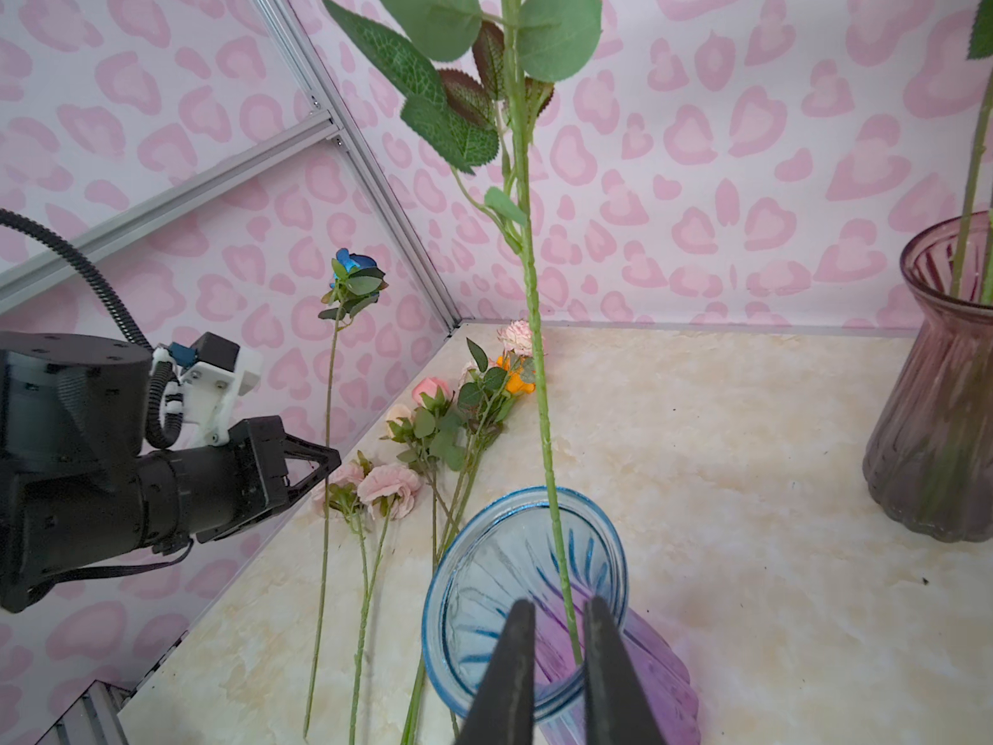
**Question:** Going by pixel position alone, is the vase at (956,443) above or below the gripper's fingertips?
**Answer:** above

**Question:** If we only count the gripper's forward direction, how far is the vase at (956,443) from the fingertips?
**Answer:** 174 mm

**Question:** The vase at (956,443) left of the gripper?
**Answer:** nope

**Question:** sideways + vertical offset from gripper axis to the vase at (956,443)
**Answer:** right 274 mm / down 79 mm

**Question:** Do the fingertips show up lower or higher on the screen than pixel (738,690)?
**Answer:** higher

